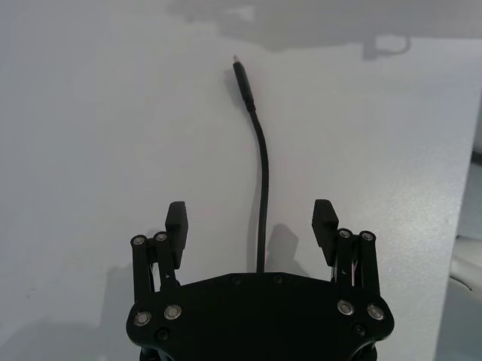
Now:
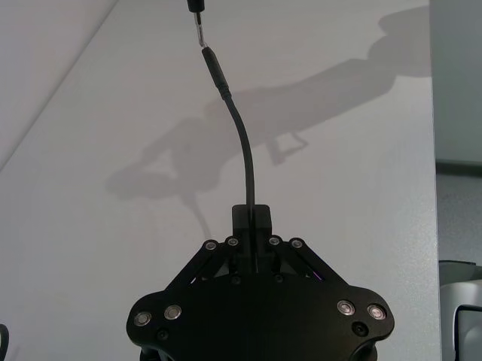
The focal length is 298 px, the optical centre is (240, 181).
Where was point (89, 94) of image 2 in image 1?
out of view
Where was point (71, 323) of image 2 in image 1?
[20, 200]
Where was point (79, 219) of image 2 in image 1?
[40, 77]
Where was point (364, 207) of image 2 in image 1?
[394, 136]
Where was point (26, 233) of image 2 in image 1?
out of view
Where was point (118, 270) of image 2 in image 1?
[89, 148]
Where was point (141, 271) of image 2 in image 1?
[119, 154]
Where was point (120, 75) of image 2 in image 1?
out of view
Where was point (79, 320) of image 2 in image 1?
[31, 197]
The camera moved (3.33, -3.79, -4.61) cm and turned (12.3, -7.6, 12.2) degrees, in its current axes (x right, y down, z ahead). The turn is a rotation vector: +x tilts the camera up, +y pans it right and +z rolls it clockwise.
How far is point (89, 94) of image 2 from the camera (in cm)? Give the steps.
Same point in image 1: out of view, so can't triangulate
Estimated depth ≈ 42.4 cm
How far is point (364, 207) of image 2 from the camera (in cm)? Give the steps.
Same point in image 1: (394, 136)
Lens distortion: small
Corrected for the turn = (394, 136) rotated by (-12.3, 7.6, -12.2) degrees = (436, 161)
Disparity in x = 436 - 364 = 72 px
Pixels from centre = 436 - 240 = 196 px
Depth = (focal length * move right - pixels from centre * move ahead) / disparity = (298 * 3.33 - 196 * (-4.61)) / 72 = (992.34 - (-903.56)) / 72 = 1895.9 / 72 = 26.3 cm
